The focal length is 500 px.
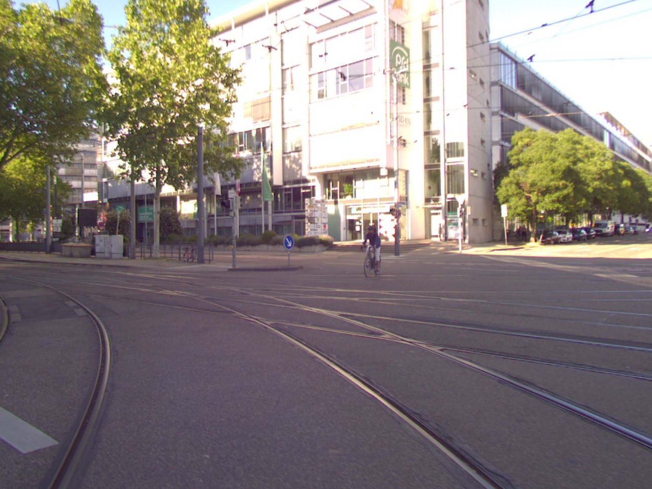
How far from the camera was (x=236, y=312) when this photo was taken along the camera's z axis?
10.9 metres

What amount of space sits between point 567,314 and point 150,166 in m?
18.7

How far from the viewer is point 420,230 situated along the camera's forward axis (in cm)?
4881

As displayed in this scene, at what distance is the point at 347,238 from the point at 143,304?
125 ft

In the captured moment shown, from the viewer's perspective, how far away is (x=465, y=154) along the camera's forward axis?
44.6m

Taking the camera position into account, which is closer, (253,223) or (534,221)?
(534,221)

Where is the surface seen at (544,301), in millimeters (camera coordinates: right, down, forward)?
(5192, 1320, 12555)

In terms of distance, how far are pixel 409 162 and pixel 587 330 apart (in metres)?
39.8

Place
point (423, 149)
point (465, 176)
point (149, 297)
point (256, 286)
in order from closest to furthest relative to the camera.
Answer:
point (149, 297) < point (256, 286) < point (465, 176) < point (423, 149)

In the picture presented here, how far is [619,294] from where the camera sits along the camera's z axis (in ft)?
47.3

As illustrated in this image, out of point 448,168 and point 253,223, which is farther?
point 253,223

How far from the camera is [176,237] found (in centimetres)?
5315

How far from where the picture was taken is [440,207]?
4905 centimetres

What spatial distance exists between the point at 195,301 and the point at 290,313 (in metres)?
3.44

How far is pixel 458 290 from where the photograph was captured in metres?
15.6

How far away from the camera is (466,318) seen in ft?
33.1

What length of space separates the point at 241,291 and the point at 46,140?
3159 cm

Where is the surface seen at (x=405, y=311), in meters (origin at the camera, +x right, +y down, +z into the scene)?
(1.74, 1.42, 11.30)

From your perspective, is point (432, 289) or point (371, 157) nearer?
point (432, 289)

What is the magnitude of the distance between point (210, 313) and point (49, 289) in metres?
9.32

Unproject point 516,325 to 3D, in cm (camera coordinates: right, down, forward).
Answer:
(337, 139, 931)

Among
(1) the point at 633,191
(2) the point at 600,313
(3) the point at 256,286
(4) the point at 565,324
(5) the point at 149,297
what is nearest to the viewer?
(4) the point at 565,324

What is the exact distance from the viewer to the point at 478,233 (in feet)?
154
